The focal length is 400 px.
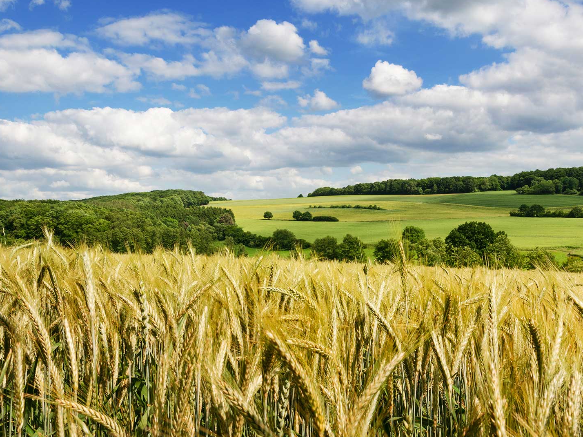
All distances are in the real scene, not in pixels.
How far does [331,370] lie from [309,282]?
1946mm

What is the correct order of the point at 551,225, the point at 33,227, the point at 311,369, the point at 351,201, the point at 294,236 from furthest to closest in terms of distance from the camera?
the point at 351,201, the point at 551,225, the point at 294,236, the point at 33,227, the point at 311,369

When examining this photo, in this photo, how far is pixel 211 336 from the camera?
1763 millimetres

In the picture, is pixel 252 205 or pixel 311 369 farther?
pixel 252 205

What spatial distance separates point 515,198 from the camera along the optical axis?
64.6 m

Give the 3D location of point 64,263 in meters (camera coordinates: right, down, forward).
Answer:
(-1.55, 0.31, 2.99)

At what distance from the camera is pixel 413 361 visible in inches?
69.4

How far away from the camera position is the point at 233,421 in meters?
1.14

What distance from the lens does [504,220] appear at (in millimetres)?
50248

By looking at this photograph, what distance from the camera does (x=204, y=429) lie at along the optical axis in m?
1.29

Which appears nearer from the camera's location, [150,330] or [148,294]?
[150,330]

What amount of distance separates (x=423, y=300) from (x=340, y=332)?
3.11 feet

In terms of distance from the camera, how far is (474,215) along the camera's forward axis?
55.0 m

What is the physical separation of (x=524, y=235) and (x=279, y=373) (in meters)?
49.4

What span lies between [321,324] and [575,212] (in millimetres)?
67291

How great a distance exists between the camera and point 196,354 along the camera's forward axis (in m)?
1.42

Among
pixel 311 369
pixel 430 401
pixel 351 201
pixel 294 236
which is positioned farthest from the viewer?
pixel 351 201

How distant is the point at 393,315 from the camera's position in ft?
7.21

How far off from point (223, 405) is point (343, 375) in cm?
36

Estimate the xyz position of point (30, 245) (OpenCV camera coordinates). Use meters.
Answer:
(-2.98, 0.31, 5.03)

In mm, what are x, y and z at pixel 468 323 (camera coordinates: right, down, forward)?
(840, 499, 1836)

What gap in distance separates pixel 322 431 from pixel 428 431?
93 cm

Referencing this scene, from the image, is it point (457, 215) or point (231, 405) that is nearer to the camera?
point (231, 405)
